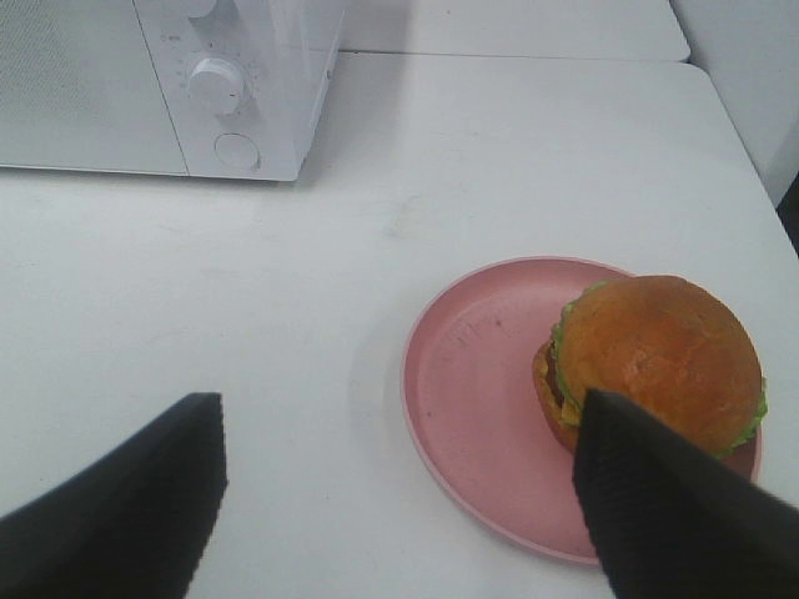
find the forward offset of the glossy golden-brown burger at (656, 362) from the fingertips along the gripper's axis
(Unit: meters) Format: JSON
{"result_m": 0.16}
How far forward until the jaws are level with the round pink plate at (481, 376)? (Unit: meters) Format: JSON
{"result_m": 0.26}
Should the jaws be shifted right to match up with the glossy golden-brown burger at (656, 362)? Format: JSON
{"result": true}
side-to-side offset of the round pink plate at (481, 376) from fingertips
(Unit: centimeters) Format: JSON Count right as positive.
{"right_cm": 6}
